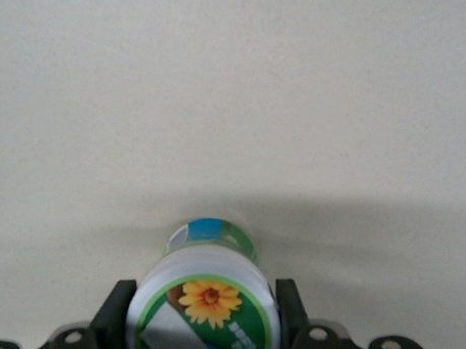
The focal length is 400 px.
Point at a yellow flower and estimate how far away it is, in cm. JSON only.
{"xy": [212, 300], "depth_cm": 13.2}
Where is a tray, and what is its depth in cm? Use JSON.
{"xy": [117, 78], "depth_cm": 21.1}
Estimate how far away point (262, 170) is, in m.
0.21
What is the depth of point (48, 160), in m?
0.21
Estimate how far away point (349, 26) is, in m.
0.21
